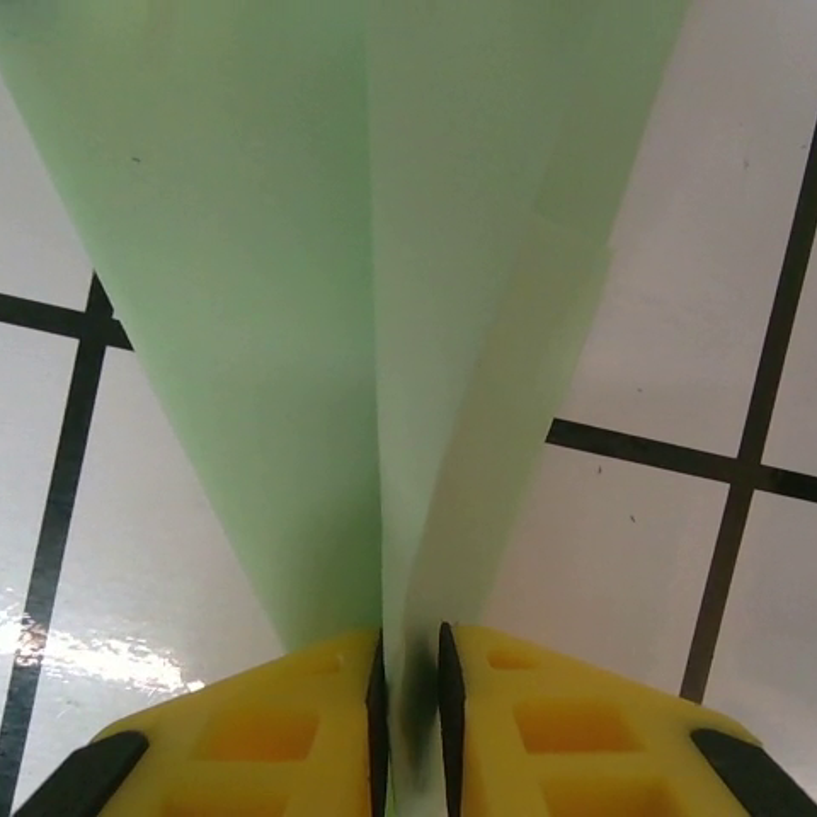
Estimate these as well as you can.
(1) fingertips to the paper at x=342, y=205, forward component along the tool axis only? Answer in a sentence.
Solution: In the gripper's forward direction, the gap from the tips to the paper at x=342, y=205 measures 3.2 cm.
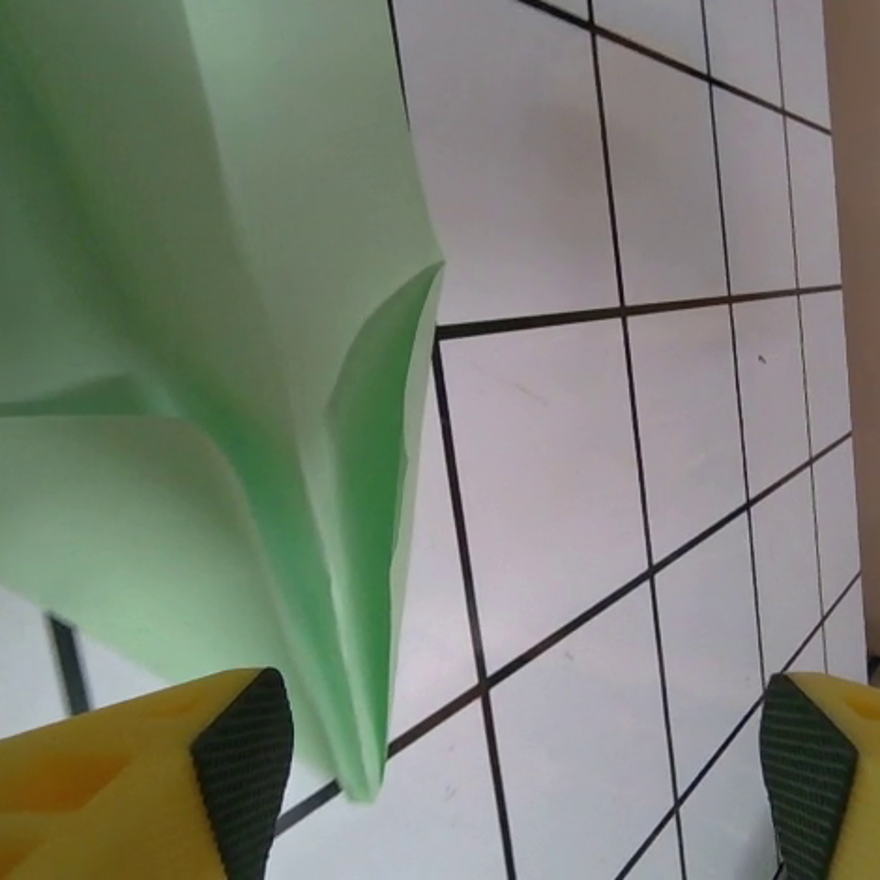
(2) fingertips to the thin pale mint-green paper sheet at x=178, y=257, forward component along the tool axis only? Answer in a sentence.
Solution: In the gripper's forward direction, the gap from the tips to the thin pale mint-green paper sheet at x=178, y=257 measures 7.5 cm.
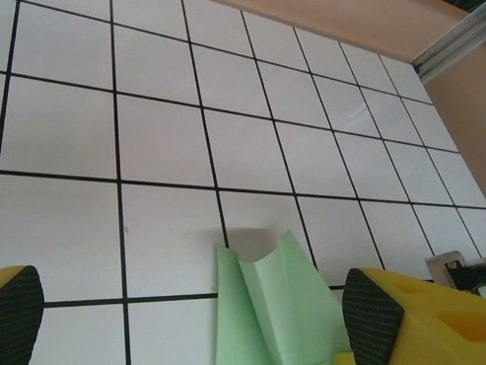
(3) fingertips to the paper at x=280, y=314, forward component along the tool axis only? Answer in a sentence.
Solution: In the gripper's forward direction, the gap from the tips to the paper at x=280, y=314 measures 13.7 cm.
